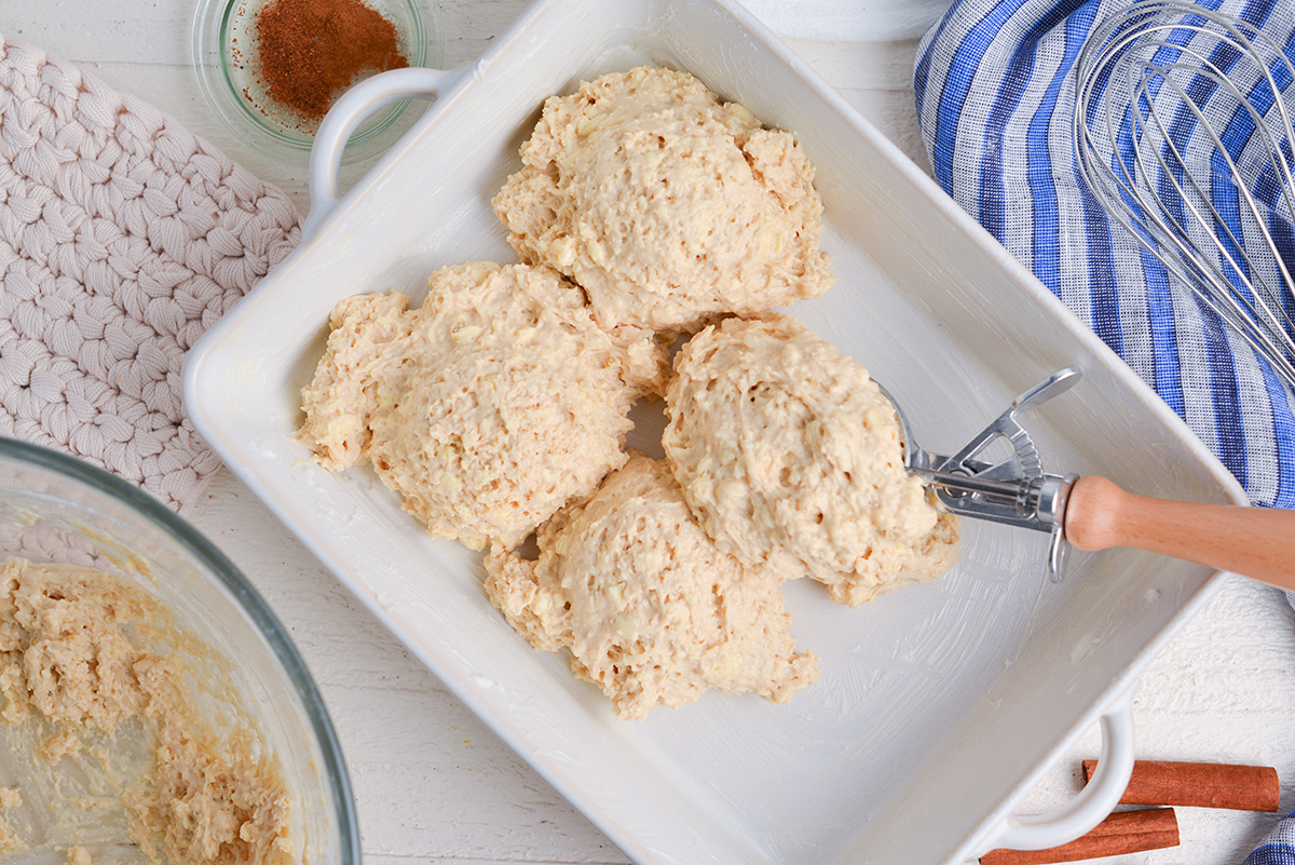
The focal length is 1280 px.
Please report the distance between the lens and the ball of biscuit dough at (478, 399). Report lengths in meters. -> It's 0.401 meters away.
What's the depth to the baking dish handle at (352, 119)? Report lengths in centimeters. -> Maybe 39.4 centimeters.
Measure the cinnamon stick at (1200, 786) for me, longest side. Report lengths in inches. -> around 2.7 inches
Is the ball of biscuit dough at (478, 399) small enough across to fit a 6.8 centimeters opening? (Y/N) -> N
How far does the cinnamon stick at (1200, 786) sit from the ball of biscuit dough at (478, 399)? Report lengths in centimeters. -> About 28.5 centimeters.
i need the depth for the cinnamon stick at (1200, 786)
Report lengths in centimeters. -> Its depth is about 44.9 centimeters.
